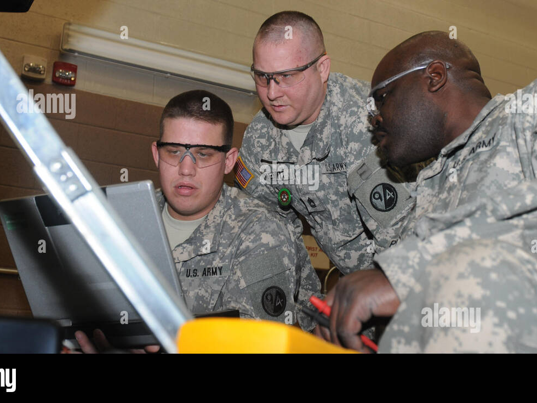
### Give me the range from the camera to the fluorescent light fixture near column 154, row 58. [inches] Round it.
164

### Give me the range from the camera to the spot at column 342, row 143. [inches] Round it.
125

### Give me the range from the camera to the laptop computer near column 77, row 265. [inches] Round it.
80

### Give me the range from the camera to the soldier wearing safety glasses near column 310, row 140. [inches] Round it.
126

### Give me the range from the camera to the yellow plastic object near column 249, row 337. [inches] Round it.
54

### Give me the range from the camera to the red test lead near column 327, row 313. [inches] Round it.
70

